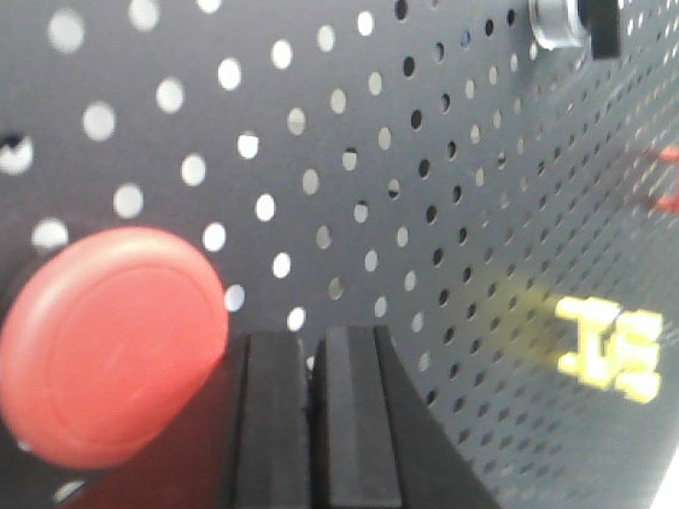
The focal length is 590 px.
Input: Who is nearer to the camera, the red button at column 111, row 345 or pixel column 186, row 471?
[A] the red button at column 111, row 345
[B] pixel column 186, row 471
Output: [B]
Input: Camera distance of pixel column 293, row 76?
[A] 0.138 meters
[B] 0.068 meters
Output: [A]
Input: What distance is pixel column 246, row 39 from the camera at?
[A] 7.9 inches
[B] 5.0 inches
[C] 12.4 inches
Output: [B]
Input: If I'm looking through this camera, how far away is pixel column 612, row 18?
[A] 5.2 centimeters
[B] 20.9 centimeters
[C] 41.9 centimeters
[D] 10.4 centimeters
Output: [B]
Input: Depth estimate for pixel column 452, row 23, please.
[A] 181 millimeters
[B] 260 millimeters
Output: [A]
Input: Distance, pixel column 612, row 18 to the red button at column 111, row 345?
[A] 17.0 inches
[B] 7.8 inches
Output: [B]
